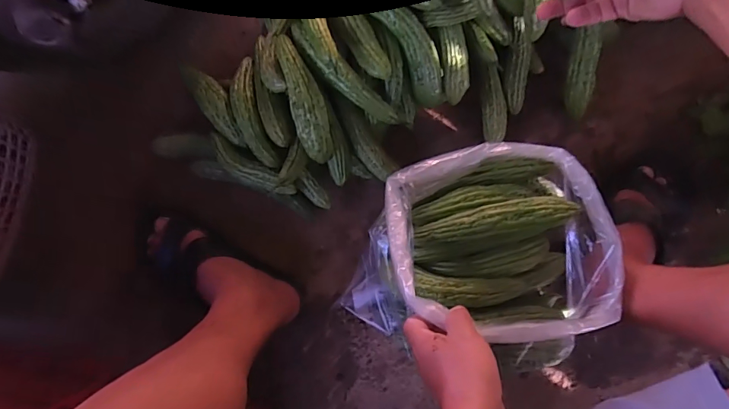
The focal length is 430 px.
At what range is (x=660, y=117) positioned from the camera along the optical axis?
2.269 feet

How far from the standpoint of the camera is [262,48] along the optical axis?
64.9 centimetres

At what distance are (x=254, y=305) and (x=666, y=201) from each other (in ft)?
1.966

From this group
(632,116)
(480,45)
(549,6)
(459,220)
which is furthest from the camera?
(632,116)

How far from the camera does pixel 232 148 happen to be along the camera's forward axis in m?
0.626

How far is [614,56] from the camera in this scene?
2.206 feet

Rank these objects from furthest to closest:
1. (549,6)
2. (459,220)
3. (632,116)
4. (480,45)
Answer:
1. (632,116)
2. (480,45)
3. (459,220)
4. (549,6)

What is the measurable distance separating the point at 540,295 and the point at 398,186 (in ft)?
0.822

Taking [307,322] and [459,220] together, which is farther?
[307,322]

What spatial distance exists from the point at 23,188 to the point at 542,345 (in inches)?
30.52

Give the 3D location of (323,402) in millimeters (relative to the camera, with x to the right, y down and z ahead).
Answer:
(-62, 300, 653)

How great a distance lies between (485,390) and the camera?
1.203 ft

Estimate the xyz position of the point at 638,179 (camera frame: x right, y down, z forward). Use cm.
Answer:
(40.6, -3.8, 63.9)

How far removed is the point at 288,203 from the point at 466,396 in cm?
38.3

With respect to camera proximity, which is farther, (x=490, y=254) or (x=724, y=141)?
(x=724, y=141)

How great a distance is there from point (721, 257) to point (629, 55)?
0.351 m

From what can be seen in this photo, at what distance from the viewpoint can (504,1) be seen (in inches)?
23.35

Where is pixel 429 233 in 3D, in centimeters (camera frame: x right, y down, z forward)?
(8.1, 3.6, 54.1)

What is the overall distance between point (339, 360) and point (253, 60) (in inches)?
18.78

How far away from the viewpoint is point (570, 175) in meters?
0.545

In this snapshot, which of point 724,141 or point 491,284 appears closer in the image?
point 491,284

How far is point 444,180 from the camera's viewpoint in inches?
21.69

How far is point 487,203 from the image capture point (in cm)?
54.2
